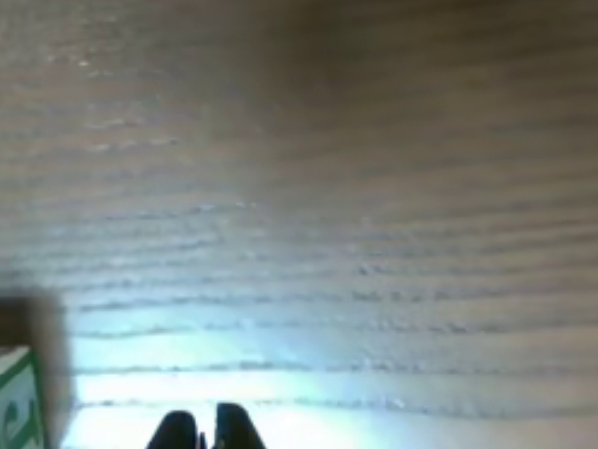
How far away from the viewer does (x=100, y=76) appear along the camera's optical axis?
173 millimetres

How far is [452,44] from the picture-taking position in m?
0.172

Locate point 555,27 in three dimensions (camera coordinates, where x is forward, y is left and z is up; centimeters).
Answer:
(17.1, -5.3, 4.1)

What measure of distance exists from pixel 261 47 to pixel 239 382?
0.250 feet

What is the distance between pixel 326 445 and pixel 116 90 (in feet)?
0.309

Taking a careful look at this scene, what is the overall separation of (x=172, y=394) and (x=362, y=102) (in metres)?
0.080

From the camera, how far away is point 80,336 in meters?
0.181

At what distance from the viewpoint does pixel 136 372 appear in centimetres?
18.2

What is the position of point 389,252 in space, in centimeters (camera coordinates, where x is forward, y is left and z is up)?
(17.8, -1.9, -0.6)

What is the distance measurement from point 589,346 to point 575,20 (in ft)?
0.229

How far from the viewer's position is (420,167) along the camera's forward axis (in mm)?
175

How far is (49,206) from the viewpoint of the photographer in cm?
17.7

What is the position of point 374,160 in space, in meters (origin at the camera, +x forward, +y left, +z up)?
(0.175, -0.016, 0.014)

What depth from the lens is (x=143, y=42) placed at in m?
0.172

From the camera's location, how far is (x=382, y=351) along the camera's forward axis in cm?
18.1

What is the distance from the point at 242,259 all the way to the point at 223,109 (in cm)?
3.4

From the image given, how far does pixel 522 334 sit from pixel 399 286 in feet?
0.093

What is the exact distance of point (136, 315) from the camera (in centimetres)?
18.0
